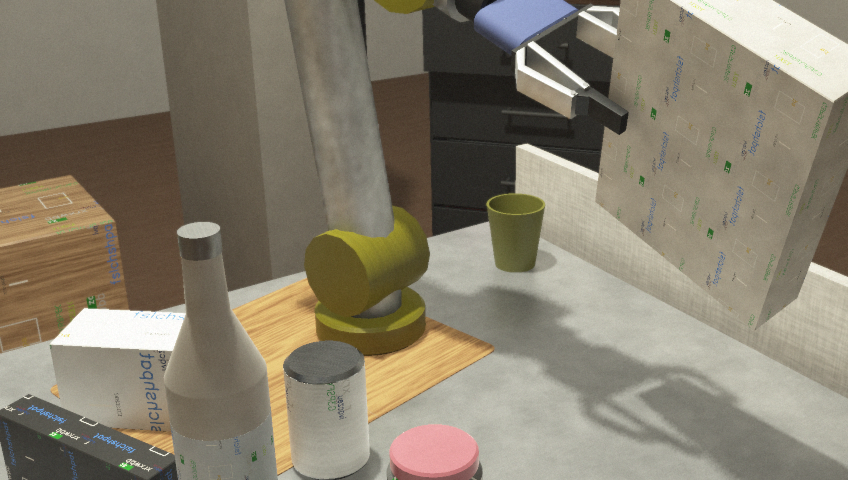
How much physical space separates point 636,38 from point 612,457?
1.299ft

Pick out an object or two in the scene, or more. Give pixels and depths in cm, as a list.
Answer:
- cup [515,230]: 132.0 cm
- box [116,366]: 100.6 cm

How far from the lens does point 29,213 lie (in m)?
2.27

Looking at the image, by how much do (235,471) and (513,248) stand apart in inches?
25.28

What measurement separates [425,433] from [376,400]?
0.31 meters

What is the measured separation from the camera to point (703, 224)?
0.87 meters

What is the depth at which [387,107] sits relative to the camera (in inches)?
177.06

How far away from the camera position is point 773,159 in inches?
30.12

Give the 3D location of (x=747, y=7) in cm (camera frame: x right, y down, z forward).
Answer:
(23.8, -17.1, 76.0)

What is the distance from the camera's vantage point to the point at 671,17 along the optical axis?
30.65 inches

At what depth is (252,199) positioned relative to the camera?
7.347 feet

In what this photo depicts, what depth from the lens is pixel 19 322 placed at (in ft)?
7.16

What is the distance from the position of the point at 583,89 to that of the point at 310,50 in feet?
1.06

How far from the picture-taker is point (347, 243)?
3.648 ft

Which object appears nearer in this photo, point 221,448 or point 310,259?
point 221,448

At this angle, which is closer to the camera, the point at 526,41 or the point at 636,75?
the point at 636,75

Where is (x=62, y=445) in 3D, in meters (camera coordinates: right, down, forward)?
(-0.307, 0.174, 0.877)

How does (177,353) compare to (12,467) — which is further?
(12,467)
